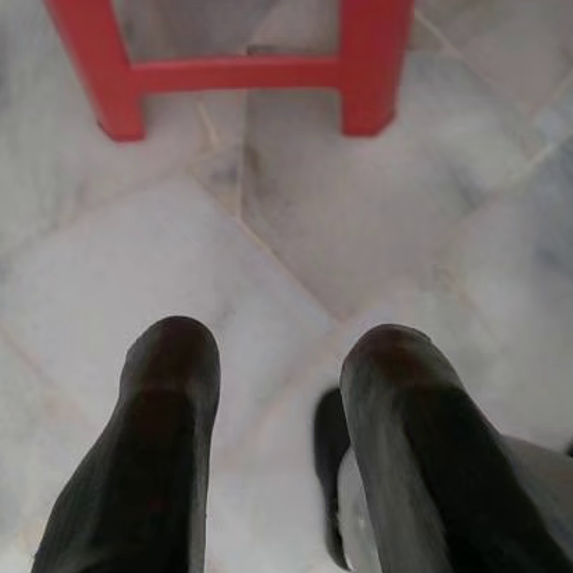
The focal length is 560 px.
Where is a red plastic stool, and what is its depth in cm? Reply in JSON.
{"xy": [365, 70], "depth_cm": 51.2}
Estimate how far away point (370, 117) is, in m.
0.598
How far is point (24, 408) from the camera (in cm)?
65.4
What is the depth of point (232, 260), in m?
0.643
